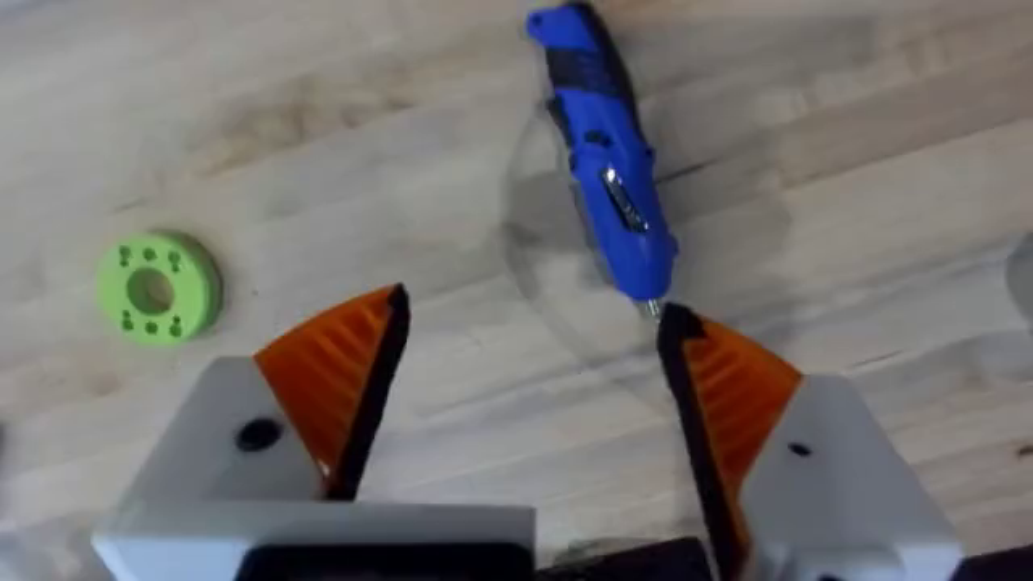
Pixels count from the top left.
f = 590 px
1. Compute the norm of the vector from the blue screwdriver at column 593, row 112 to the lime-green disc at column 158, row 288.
35.5cm
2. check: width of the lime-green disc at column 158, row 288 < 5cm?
no
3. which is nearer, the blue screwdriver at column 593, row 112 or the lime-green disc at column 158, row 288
the blue screwdriver
